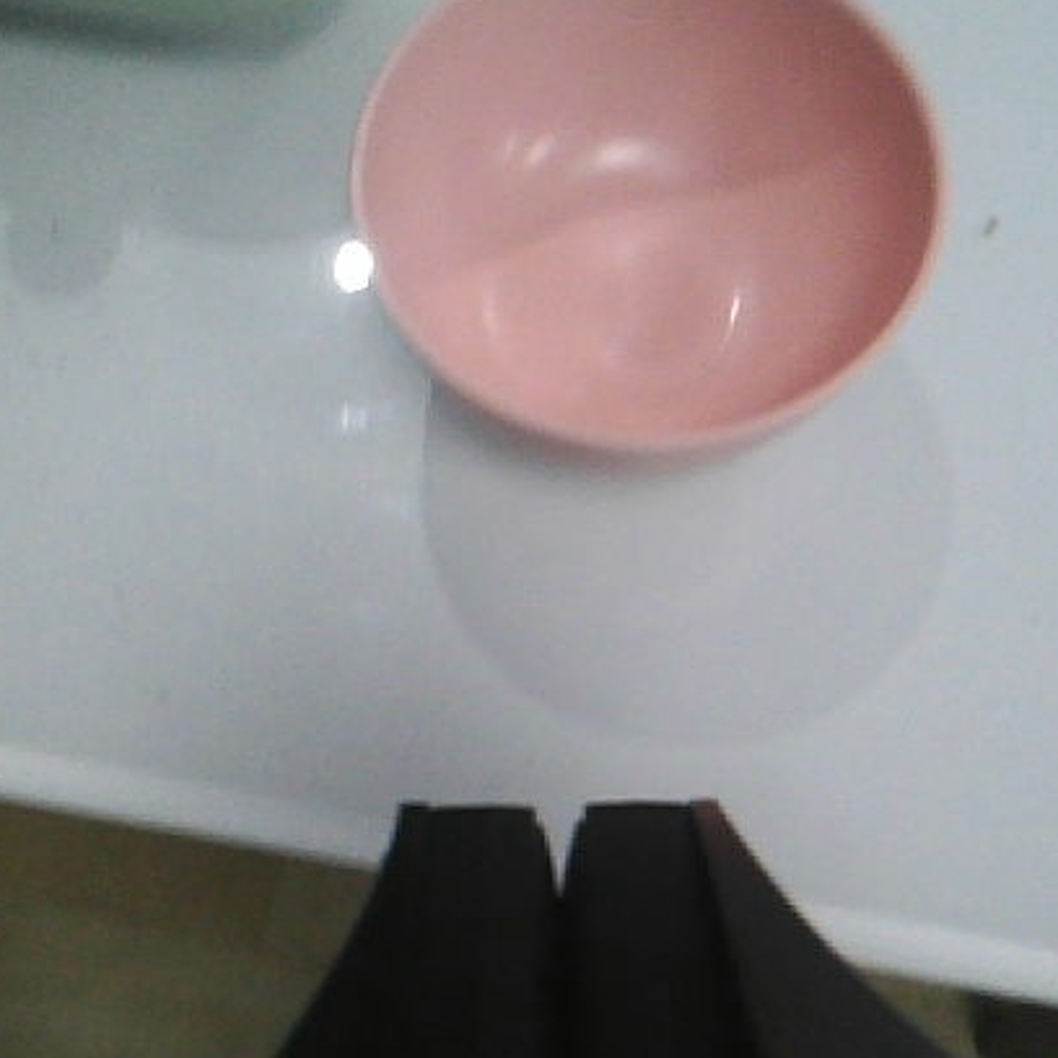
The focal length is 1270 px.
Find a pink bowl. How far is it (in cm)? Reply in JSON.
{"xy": [652, 182], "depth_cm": 34.3}
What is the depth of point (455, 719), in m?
0.31
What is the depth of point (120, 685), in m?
0.31
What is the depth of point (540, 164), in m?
0.34
